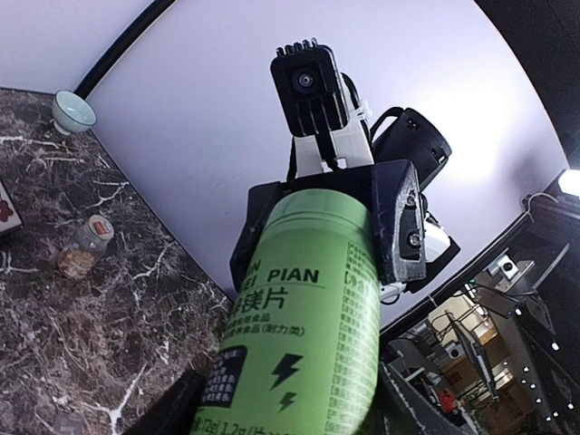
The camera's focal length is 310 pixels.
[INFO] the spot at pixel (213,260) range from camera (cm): 75.2
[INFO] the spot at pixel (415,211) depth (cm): 15.4
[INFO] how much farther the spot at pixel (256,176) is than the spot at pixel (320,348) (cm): 62.7
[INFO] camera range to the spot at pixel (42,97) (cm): 52.0
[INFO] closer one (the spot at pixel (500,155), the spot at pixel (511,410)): spot at pixel (500,155)
